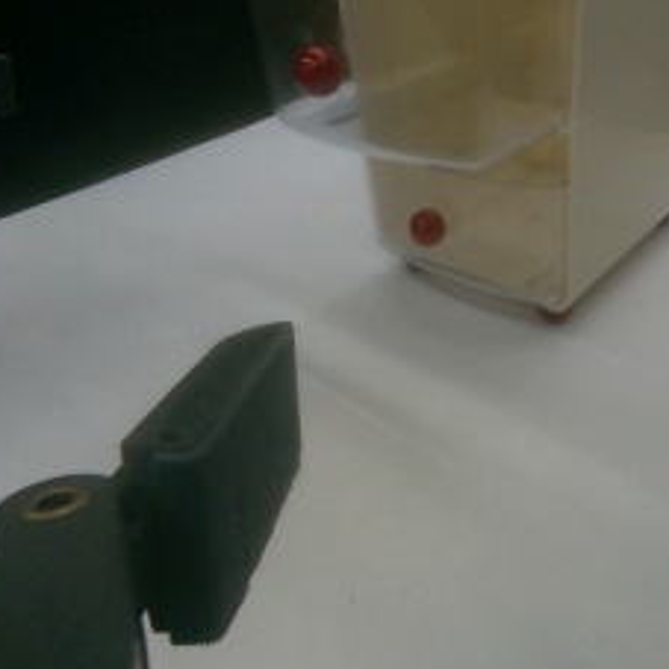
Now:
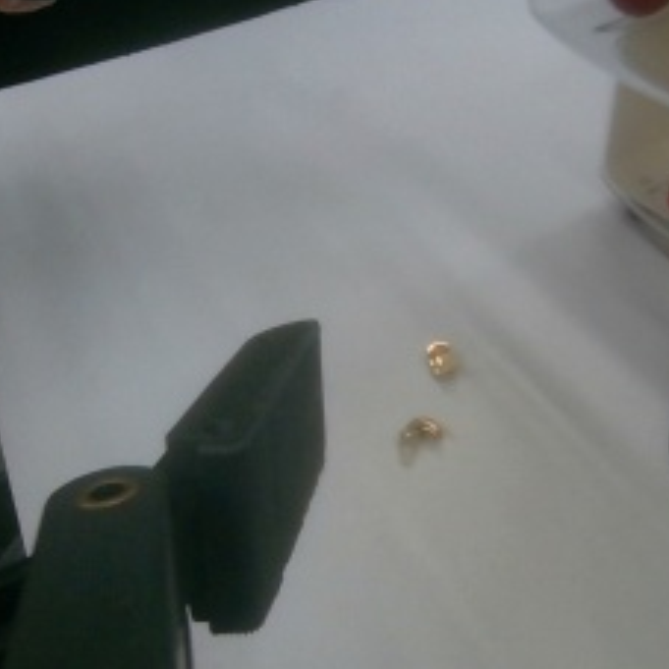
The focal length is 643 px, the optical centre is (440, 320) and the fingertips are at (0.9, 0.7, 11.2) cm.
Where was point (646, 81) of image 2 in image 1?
[381, 148]
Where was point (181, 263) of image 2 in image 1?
[29, 375]
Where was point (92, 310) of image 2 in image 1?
out of view
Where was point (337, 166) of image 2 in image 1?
[168, 282]
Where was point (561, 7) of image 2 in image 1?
[304, 114]
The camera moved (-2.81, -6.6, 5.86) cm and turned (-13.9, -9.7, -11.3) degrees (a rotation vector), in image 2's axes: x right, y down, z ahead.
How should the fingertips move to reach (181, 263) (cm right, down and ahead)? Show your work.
Same point in image 1: (29, 375)
Lens distortion: small
With the camera's turn undone = (29, 375) rotated by (13.9, 9.7, 11.3) degrees = (173, 154)
Shift in y = 154 − 263 = -109 px
Pixels from centre = 154 − 320 = -166 px
Depth = (focal length × move down − pixels from centre × move ahead) ÷ shift = (643 × (-6.6) − (-166) × 5.86) ÷ (-109) = (-4243.8 − (-972.76)) ÷ (-109) = -3271.04 ÷ (-109) = 30.0 cm
Right of the camera = (x − centre x) × depth ÷ focal length = (181 − 440) × 30.0 ÷ 643 = -12.1 cm
Down from the camera = (y − centre y) × depth ÷ focal length = (263 − 320) × 30.0 ÷ 643 = -2.7 cm
Offset = (right, down, depth) − fingertips = (-12.1, -2.7, 30.0) − (0.9, 0.7, 11.2) = (-13.0, -3.4, 18.8) cm
Is that point where the fingertips would close? no
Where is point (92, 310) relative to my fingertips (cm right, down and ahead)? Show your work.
Same point in image 1: out of view, so can't triangulate
Depth ≈ 27.3 cm
Right of the camera = (x − centre x) × depth ÷ focal length = (92 − 440) × 27.3 ÷ 643 = -14.8 cm
Down from the camera = (y − centre y) × depth ÷ focal length = (310 − 320) × 27.3 ÷ 643 = -0.4 cm
Offset = (right, down, depth) − fingertips = (-14.8, -0.4, 27.3) − (0.9, 0.7, 11.2) = (-15.7, -1.1, 16.1) cm
Is that point where the fingertips would close? no
